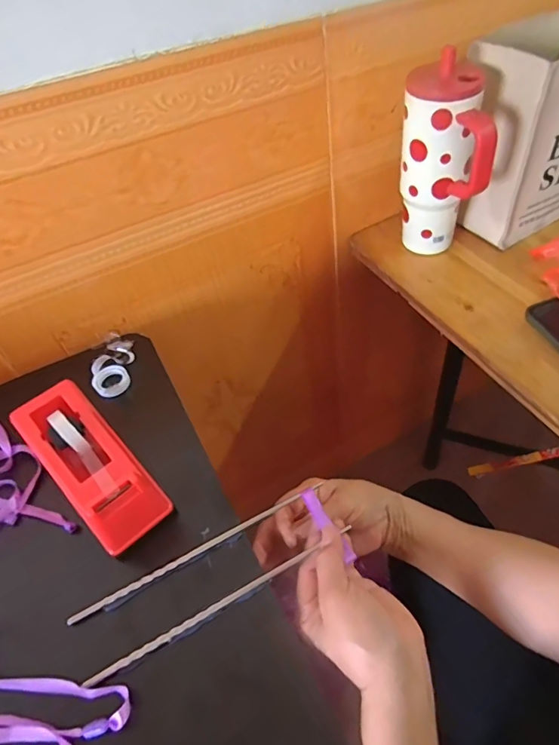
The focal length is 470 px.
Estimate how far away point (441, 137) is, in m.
0.527
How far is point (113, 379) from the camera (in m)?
0.502
